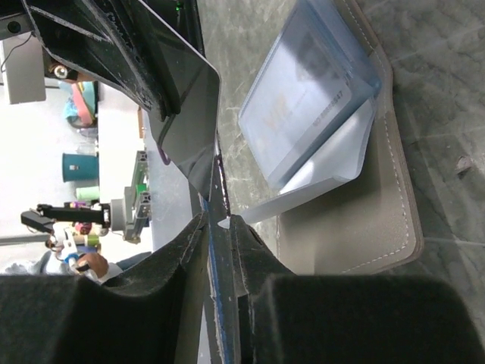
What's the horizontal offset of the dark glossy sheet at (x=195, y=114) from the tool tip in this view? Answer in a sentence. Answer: I'd say 9 mm to the left.
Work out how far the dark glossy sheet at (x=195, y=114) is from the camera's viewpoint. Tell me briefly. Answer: Roughly 136 mm from the viewpoint.
